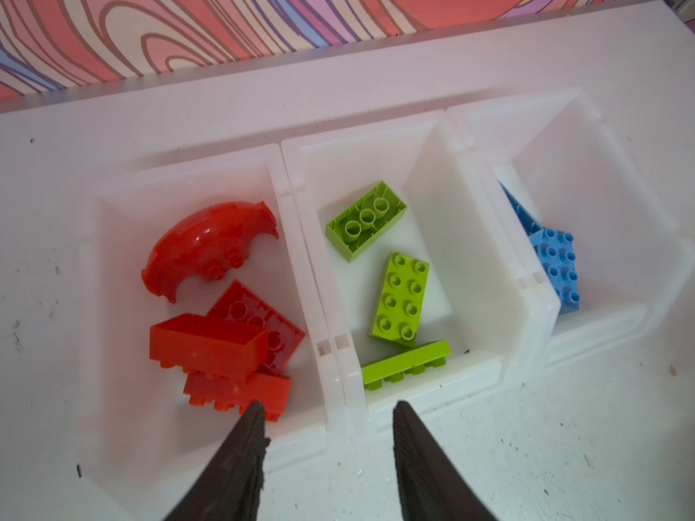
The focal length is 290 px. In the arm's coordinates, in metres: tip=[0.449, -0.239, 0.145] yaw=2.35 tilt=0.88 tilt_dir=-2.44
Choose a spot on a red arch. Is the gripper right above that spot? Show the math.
Red arch: pixel (211, 241)
Going straight down, the gripper lands at: (312, 407)
Error right in the picture ≈ -0.068 m
Error up in the picture ≈ 0.093 m
Picture right, in the arm's axes = (cos(yaw), sin(yaw)) = (cos(2.35), sin(2.35)) = (-0.703, 0.711)
Picture up, in the arm's axes = (-sin(yaw), cos(yaw)) = (-0.711, -0.703)
Move = error right × picture right + error up × picture up = -0.068 × (-0.703, 0.711) + 0.093 × (-0.711, -0.703) = (-0.018, -0.114) m
Goal = tip + move = (0.449, -0.239) + (-0.018, -0.114) = (0.431, -0.353) m
Distance to move = √((-0.018)² + (-0.114)²) = 0.115 m
Lined up (within 0.02 m)? 0.115 ≥ 0.02, so no
